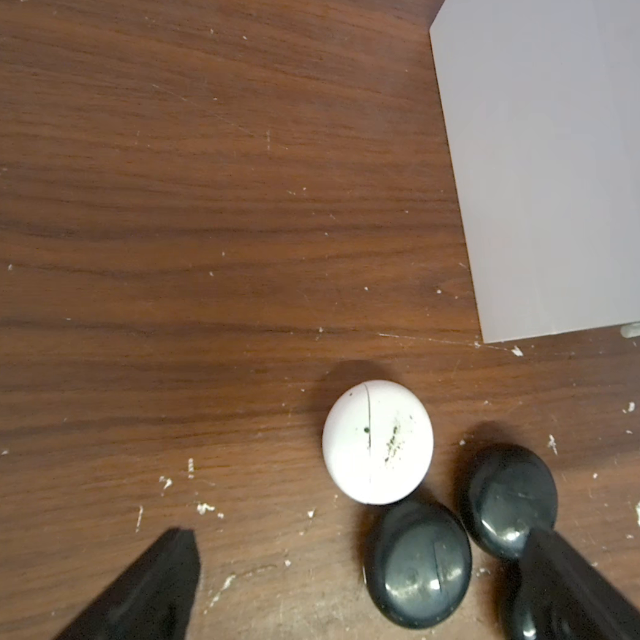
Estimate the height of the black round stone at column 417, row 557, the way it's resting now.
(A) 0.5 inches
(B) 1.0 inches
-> B
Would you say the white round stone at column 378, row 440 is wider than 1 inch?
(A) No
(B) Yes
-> B
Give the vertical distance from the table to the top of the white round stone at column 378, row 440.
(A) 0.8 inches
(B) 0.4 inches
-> A
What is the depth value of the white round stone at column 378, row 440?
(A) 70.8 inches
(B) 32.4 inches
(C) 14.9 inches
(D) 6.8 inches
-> D
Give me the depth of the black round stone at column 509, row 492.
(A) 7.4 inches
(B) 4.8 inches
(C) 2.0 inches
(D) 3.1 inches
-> A
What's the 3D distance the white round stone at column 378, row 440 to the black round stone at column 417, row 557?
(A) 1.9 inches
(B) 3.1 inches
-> A
